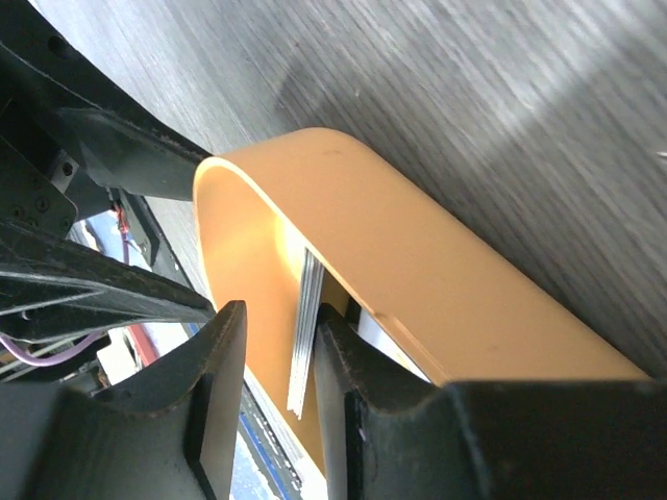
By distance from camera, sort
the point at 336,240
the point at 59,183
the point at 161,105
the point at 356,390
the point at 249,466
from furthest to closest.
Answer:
the point at 249,466, the point at 161,105, the point at 59,183, the point at 336,240, the point at 356,390

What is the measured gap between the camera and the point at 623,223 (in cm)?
9.1

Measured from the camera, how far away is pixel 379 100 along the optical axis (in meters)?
0.126

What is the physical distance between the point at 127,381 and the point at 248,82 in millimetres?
134

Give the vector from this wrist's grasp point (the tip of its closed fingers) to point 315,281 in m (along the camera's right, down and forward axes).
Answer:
(0.013, -0.011, -0.018)

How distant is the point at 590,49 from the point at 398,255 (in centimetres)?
5.0

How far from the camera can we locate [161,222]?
1.264 ft

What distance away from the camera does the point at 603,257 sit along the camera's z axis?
97 mm

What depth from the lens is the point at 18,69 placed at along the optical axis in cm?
13.0

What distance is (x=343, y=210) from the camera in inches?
4.13

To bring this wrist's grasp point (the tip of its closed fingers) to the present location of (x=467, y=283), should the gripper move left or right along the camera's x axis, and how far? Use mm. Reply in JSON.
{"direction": "right", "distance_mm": 46}

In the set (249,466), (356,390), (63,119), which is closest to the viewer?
(356,390)

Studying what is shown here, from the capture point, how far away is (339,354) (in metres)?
0.096

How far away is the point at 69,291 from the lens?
5.39 inches

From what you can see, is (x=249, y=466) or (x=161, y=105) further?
(x=249, y=466)

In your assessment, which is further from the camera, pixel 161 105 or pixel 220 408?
pixel 161 105

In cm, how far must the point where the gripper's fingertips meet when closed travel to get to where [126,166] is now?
8.1

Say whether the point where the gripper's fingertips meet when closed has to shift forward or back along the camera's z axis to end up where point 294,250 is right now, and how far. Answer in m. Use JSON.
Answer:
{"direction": "forward", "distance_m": 0.040}

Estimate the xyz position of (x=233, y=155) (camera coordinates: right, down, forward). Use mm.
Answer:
(-27, -25, 119)

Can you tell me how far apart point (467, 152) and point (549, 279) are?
0.035 m

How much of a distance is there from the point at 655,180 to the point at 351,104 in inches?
3.11

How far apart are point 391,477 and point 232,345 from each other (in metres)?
0.060

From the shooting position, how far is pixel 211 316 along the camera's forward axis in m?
0.151

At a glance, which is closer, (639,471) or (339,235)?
(639,471)

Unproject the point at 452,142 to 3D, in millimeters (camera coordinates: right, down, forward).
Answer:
(29, -26, 114)

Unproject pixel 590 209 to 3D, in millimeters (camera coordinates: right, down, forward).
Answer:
(51, -8, 95)

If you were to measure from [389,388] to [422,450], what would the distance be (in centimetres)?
3.3
